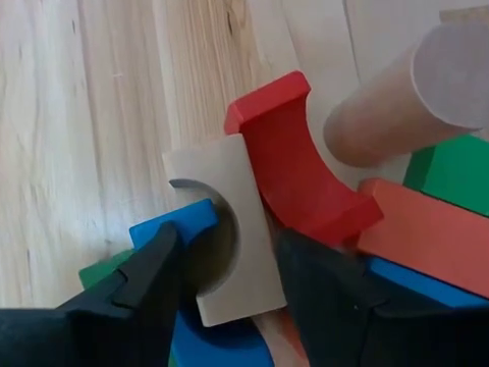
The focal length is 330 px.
Question: Compare the blue block at pixel (x=222, y=346) and the wooden cylinder: which one is farther from the gripper's fingertips?
Answer: the wooden cylinder

Question: Hey, is the orange bar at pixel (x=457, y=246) off to the left of your fingertips?
Answer: no

Question: Picture-wise, does getting the wooden cylinder to the orange bar require moving it down or up?
Answer: down

